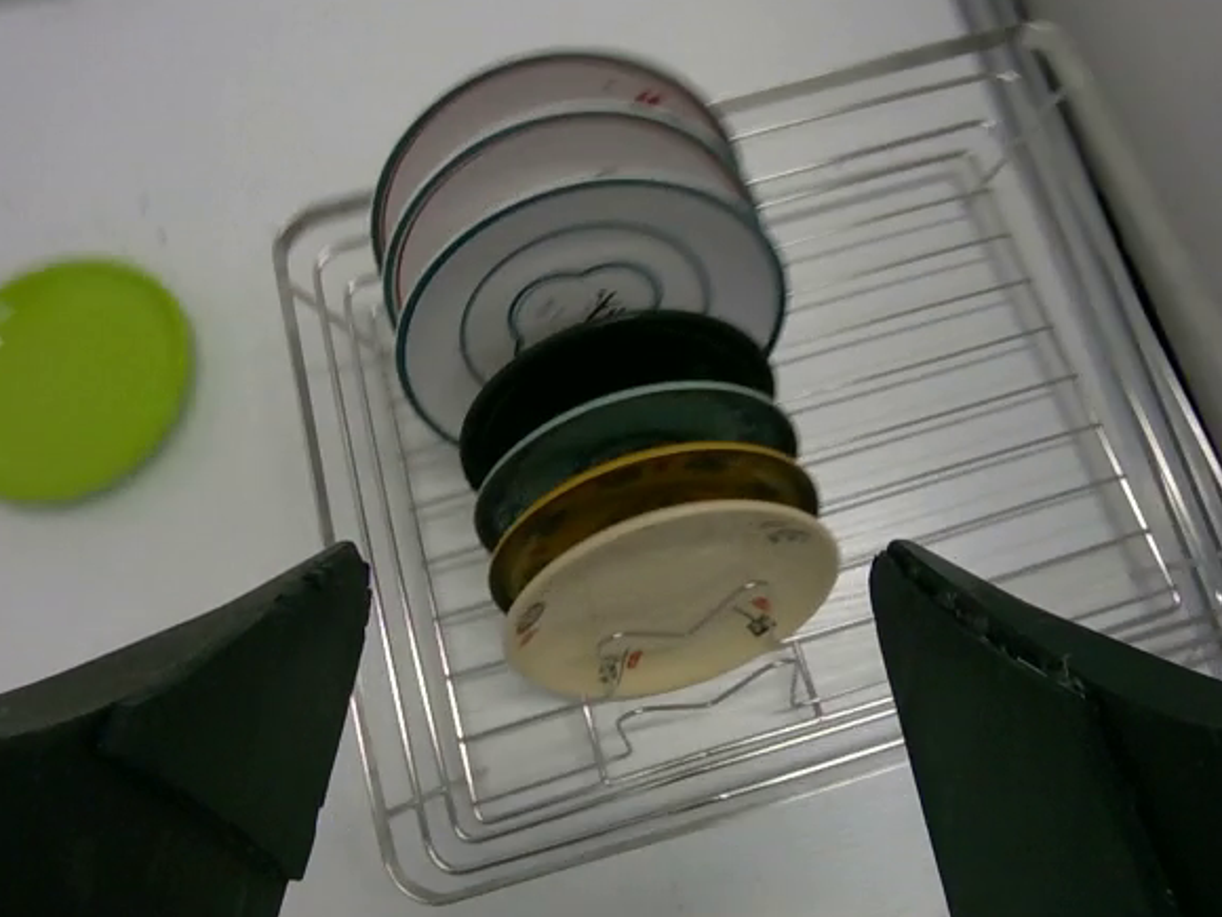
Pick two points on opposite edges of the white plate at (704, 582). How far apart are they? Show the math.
Actual size ~ 14.7 cm
Edge pixels: (507, 653), (835, 544)
Size in pixels = sqrt((835 - 507)**2 + (653 - 544)**2) = 346 px
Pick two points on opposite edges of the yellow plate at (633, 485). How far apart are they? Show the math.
Actual size ~ 12.7 cm
Edge pixels: (493, 555), (792, 461)
Size in pixels = sqrt((792 - 493)**2 + (555 - 461)**2) = 313 px
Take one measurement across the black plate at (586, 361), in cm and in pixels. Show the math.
Actual size ~ 12.6 cm
Edge pixels: (463, 427), (748, 337)
Size in pixels = sqrt((748 - 463)**2 + (427 - 337)**2) = 299 px
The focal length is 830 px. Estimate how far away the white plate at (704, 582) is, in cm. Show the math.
Distance = focal length * actual size / size in pixels = 830 * 14.7 / 346 = 35.3 cm
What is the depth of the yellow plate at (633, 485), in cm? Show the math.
Distance = focal length * actual size / size in pixels = 830 * 12.7 / 313 = 33.7 cm
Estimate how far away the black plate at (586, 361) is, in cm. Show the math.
Distance = focal length * actual size / size in pixels = 830 * 12.6 / 299 = 35.0 cm
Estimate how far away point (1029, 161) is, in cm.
50.7
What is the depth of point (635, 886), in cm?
39.6
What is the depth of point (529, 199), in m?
0.307
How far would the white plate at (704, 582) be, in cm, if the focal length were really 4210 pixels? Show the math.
Distance = focal length * actual size / size in pixels = 4210 * 14.7 / 346 = 178.9 cm
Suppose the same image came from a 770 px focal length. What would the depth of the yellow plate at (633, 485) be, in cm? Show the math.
Distance = focal length * actual size / size in pixels = 770 * 12.7 / 313 = 31.2 cm
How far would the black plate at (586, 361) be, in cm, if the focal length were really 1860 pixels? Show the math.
Distance = focal length * actual size / size in pixels = 1860 * 12.6 / 299 = 78.4 cm
